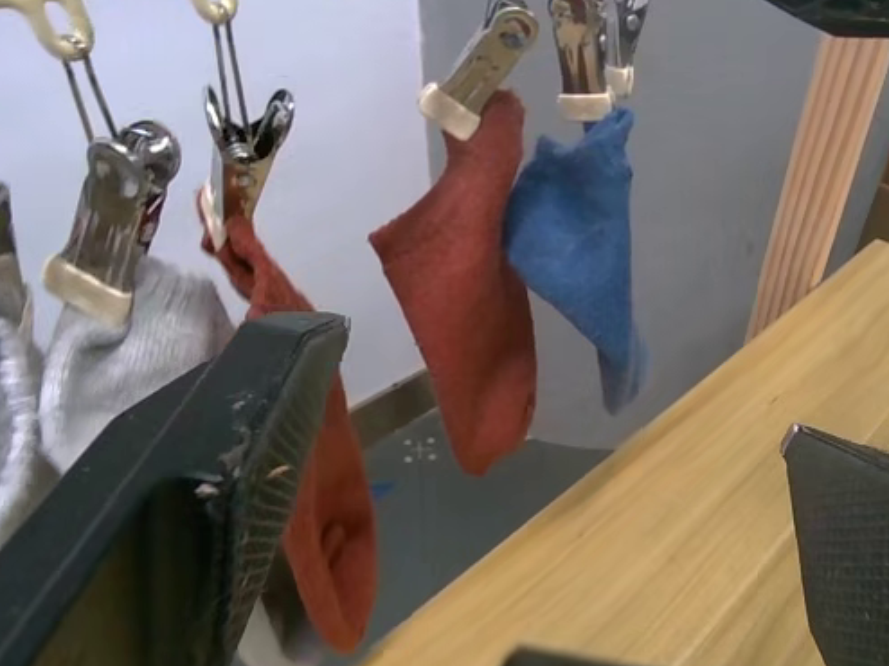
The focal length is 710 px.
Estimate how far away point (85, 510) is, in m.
0.06
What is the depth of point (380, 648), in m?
0.32
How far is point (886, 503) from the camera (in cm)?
8.2
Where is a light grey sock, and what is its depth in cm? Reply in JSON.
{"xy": [101, 369], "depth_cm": 18.8}
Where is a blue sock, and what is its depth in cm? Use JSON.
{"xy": [569, 209], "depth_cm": 29.3}
